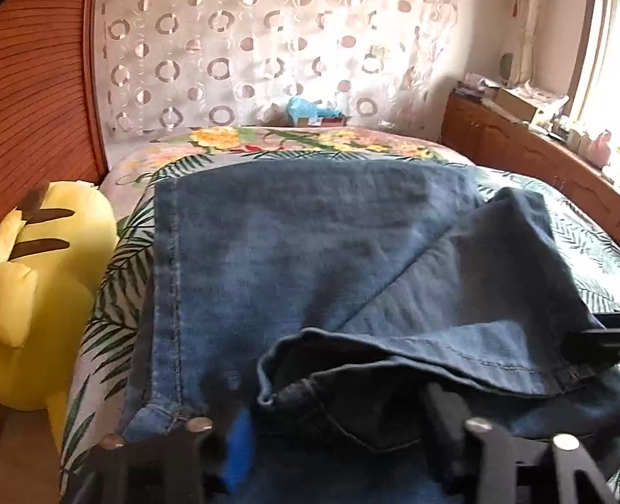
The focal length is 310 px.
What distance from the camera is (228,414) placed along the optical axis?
8.1 cm

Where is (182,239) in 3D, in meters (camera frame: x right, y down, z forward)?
(-0.076, -0.009, 0.174)

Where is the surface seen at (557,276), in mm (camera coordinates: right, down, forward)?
(149, 10, 143)

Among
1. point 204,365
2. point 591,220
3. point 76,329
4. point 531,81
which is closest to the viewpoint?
point 204,365

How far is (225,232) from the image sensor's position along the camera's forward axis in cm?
18.1

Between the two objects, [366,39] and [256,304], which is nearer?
[256,304]

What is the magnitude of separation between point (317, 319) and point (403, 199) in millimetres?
106

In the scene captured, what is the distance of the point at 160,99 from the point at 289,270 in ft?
6.284

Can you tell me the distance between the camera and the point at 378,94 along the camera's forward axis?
5.936 feet

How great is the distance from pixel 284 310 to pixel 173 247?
7.7cm

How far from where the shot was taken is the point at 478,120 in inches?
64.58

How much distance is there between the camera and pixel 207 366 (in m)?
0.131

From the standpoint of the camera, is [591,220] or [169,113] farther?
[169,113]

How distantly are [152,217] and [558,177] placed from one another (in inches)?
64.84

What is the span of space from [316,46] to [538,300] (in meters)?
1.925

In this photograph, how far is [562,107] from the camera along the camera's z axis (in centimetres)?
127.6

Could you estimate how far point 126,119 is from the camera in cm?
156.7

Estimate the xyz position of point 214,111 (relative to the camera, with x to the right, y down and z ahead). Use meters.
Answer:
(-0.597, -0.873, 1.711)

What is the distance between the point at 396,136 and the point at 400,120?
705mm

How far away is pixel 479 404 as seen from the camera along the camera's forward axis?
0.106 metres

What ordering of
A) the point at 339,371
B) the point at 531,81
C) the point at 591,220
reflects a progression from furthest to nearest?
the point at 531,81
the point at 591,220
the point at 339,371

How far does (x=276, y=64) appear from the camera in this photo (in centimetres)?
161.3

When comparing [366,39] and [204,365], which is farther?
[366,39]
